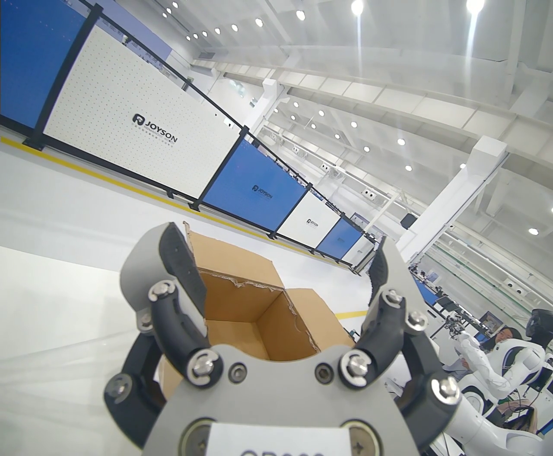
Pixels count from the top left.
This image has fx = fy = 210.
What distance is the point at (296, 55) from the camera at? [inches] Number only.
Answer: 366.7
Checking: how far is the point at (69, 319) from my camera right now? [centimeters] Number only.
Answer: 34.7
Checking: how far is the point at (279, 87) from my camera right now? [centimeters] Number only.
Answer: 949.1
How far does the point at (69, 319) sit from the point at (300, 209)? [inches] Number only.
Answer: 139.3
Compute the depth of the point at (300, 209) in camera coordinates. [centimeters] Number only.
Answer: 376.8
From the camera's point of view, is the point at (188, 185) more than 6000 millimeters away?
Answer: No.
